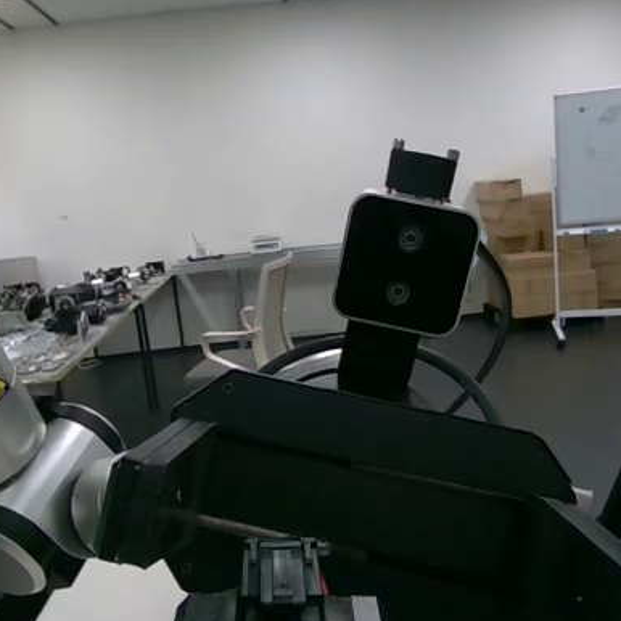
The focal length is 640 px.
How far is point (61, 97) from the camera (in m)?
4.859
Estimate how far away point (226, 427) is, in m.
0.182
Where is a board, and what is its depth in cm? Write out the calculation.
Position in the image: (608, 153)
Edges: (620, 87), (620, 221)
Size in the image = 221 - 87 = 134 px
Physical size: about 84.2 cm
Depth = focal length * physical size / size in the image = 640 * 84.2 / 134 = 402.1 cm
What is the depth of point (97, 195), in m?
4.944
